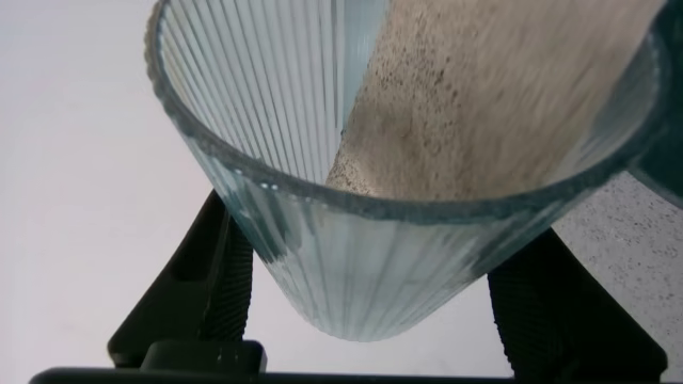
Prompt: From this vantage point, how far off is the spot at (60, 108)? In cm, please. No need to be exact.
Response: 34 cm, roughly.

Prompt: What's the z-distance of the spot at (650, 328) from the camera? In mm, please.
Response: Maybe 311 mm.

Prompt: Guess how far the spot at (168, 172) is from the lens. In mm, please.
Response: Approximately 381 mm.

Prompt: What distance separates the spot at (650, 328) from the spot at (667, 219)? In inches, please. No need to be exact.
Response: I'd say 6 in.

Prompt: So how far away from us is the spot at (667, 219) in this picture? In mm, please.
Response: It's 225 mm away.

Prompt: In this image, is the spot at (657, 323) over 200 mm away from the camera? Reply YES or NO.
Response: YES

